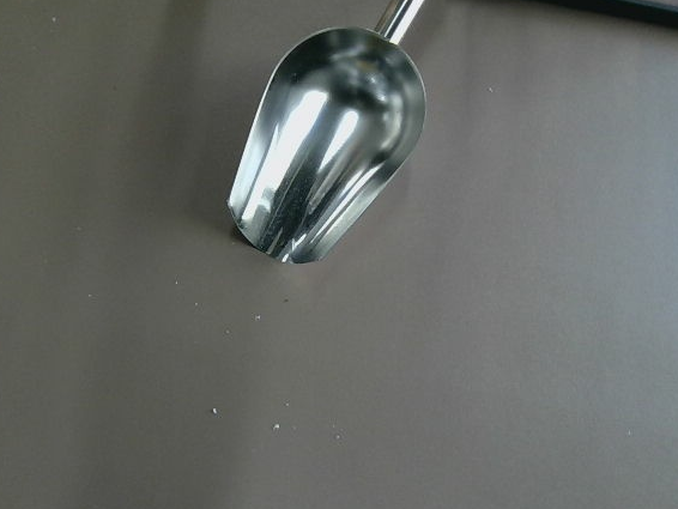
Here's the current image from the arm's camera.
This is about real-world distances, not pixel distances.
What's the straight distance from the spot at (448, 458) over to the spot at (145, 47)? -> Just about 13.2 inches.
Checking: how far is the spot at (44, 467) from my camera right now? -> Estimated at 13.2 inches.
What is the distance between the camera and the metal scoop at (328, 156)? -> Somewhere near 13.5 inches.
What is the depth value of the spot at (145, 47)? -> It's about 14.6 inches away.
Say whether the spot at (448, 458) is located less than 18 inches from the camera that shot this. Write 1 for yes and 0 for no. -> 1
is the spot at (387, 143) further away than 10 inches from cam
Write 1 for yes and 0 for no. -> 1
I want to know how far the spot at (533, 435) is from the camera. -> It's 13.9 inches away.
